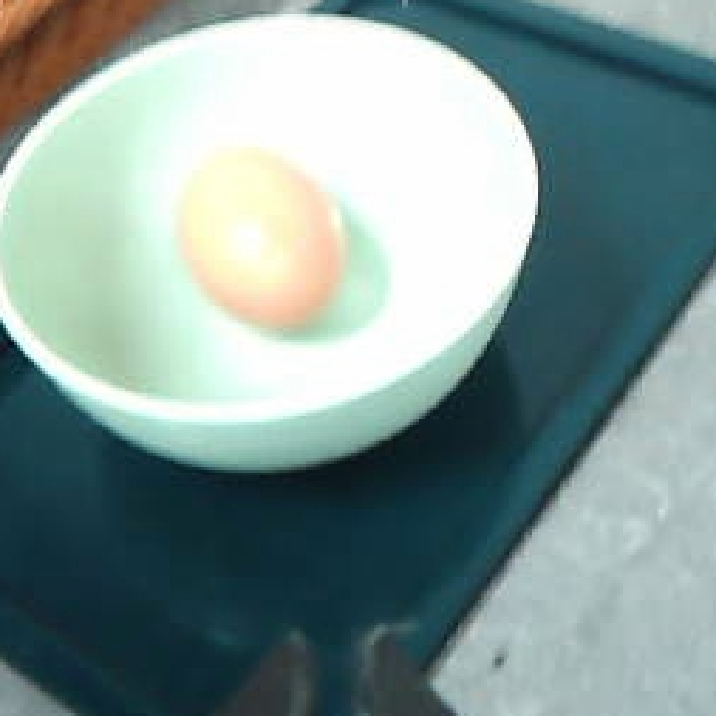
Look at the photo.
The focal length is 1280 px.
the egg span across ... 52 mm
